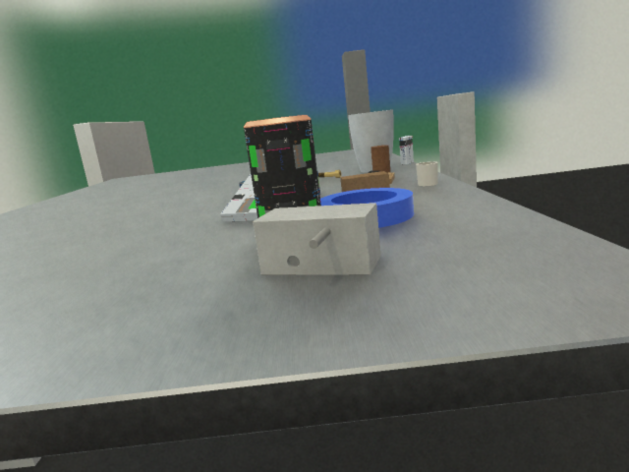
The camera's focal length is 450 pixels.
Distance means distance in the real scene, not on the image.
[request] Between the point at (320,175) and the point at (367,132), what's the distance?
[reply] 12.1 cm.
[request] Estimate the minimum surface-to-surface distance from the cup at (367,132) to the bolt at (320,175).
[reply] 5.1 cm.
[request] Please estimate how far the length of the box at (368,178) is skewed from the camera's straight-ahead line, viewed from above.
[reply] 86 degrees.
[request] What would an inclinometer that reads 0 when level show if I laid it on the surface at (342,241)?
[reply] 90 degrees.
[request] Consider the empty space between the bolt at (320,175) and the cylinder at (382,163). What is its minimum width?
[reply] 6.3 cm.
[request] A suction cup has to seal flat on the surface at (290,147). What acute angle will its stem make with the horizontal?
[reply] 0 degrees.
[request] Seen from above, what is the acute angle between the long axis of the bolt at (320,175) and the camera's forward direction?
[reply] 68 degrees.
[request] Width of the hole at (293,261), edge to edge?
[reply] 1.1 cm.
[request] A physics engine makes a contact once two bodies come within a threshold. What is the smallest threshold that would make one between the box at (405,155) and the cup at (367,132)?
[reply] 2.5 cm.
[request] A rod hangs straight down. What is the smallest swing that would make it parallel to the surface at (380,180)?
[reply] 1 degree.
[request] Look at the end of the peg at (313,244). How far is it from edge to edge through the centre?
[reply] 0.6 cm.
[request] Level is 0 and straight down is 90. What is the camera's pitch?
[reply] 15 degrees.
